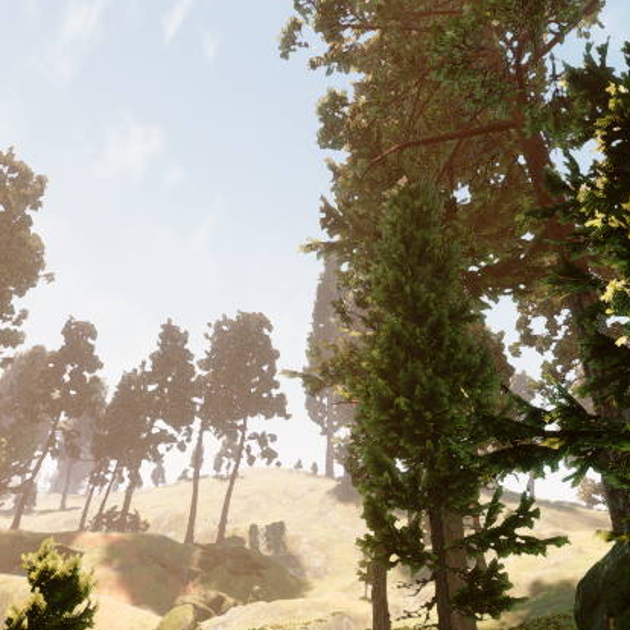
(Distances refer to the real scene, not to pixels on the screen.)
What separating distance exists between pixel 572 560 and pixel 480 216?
101 ft

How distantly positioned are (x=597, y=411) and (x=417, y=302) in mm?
8561

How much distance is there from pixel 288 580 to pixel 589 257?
158 ft

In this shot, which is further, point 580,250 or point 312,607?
point 312,607

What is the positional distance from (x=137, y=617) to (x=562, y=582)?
3534 cm

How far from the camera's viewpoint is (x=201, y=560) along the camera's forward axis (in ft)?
181

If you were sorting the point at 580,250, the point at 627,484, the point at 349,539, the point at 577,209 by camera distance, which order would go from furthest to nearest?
the point at 349,539, the point at 580,250, the point at 577,209, the point at 627,484

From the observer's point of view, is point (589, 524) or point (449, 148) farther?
point (589, 524)

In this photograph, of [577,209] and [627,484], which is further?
[577,209]

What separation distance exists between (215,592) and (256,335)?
3776 centimetres

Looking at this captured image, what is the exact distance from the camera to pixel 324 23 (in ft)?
105

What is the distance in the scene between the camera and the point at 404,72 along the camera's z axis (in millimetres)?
34133

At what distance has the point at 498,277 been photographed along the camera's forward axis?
117ft

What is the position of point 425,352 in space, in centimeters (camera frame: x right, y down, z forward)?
(485, 173, 2212)

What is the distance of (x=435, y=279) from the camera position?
23122mm

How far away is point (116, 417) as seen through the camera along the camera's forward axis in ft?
229

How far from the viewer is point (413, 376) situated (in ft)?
65.0

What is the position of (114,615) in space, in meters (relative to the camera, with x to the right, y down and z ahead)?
(-17.27, 25.94, 39.60)

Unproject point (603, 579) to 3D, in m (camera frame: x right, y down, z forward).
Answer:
(9.55, 8.85, 16.60)

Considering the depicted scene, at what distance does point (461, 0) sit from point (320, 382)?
29.4 metres

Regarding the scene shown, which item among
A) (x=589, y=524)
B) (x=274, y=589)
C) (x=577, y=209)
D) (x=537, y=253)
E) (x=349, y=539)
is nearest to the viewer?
(x=577, y=209)

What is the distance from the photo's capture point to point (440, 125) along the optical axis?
3623 centimetres

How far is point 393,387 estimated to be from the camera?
20930 mm
